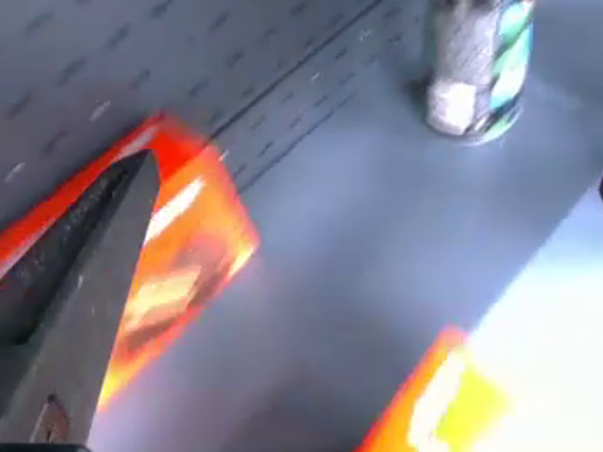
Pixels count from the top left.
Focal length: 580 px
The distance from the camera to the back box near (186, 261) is 12 inches.
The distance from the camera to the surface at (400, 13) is 15 inches.
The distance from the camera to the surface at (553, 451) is 10 inches.
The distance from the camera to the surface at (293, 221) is 14 inches.
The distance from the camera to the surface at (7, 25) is 9 inches.
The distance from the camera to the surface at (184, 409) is 12 inches.
